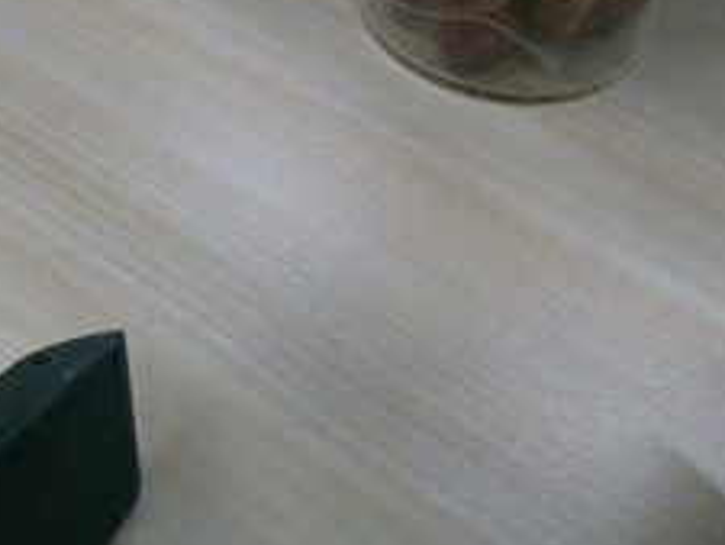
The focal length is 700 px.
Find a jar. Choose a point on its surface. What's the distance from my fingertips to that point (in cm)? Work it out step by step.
Where the fingertips would meet: pixel (454, 352), depth: about 11.2 cm
Jar: pixel (507, 8), depth: about 12.3 cm
Forward = object depth - fingertip depth = 12.3 - 11.2 = 1.1 cm
Right of the fingertips: about 1.0 cm
Down from the fingertips: about -6.0 cm
Total distance = sqrt(forward^2 + right^2 + down^2) = sqrt(1.1^2 + 1.0^2 + (-6.0)^2) = 6.2 cm
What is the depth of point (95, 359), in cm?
7.2
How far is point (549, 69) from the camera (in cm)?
13.3
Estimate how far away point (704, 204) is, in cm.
13.1
